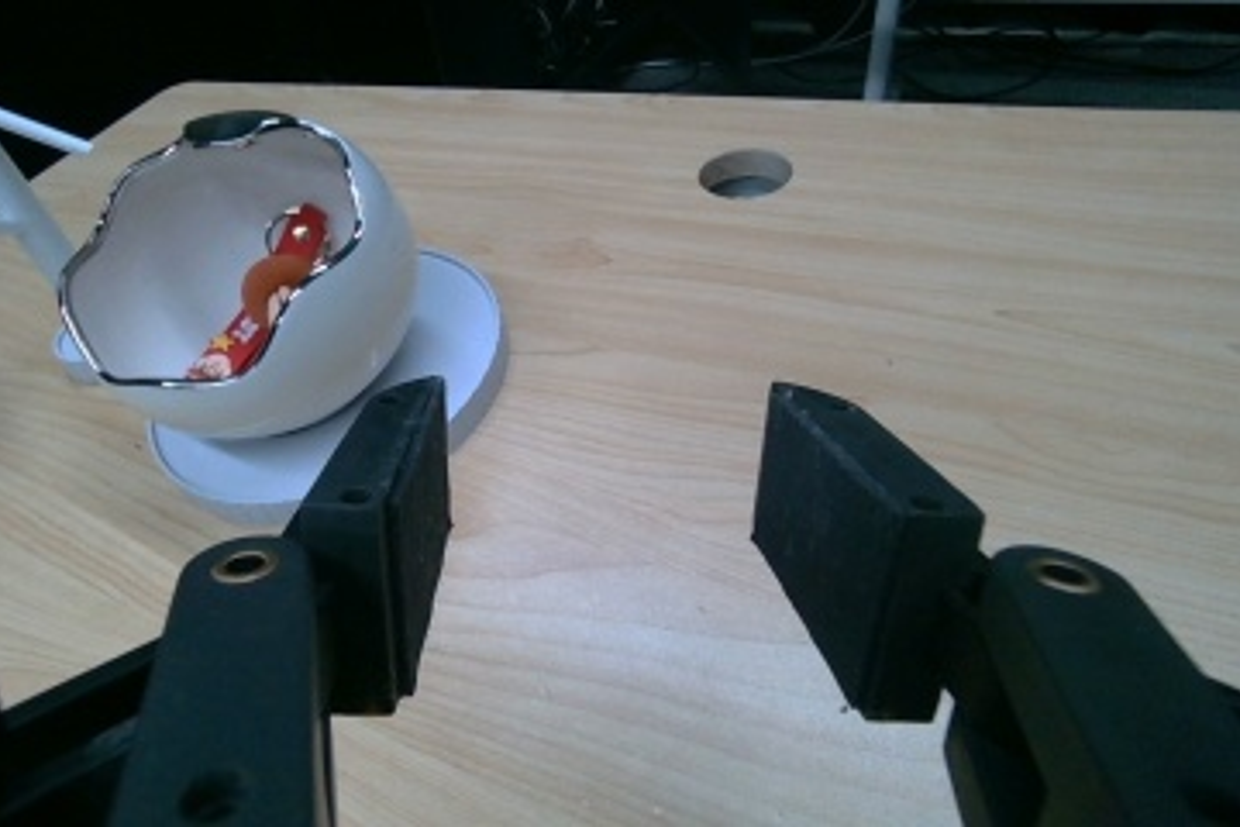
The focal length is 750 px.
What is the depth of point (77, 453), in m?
0.356
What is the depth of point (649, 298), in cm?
35.1
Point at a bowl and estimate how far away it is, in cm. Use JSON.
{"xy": [222, 205], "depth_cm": 33.5}
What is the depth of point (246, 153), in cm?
31.3
